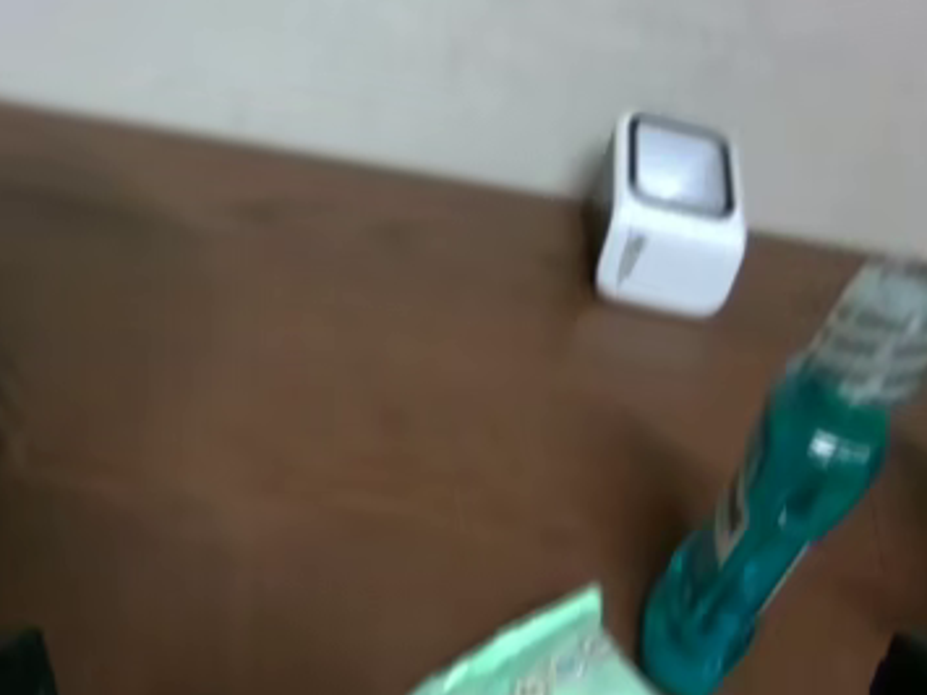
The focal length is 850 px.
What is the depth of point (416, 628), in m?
0.329
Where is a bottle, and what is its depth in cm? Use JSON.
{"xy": [802, 482], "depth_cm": 26.7}
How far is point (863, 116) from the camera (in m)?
0.644
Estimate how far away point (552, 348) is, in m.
0.498
